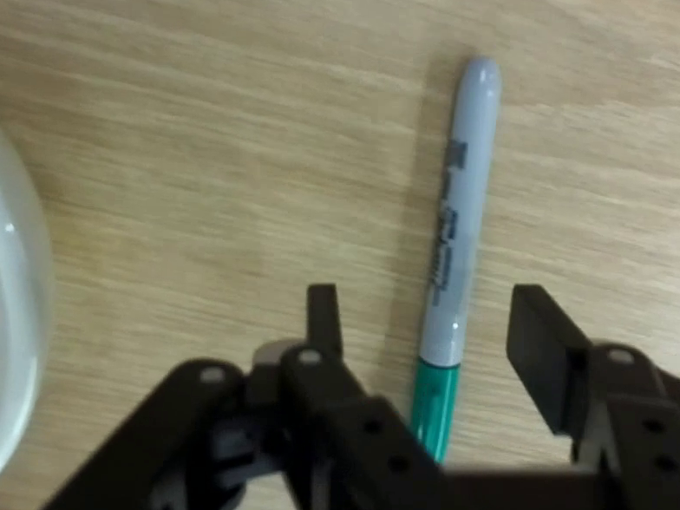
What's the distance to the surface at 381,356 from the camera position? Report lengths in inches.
7.7 inches
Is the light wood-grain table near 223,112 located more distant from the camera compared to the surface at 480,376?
no
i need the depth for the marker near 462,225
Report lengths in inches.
7.0 inches
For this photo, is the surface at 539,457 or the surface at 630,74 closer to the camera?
the surface at 630,74
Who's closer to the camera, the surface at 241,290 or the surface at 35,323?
the surface at 35,323
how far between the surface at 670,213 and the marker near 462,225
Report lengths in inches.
2.4 inches
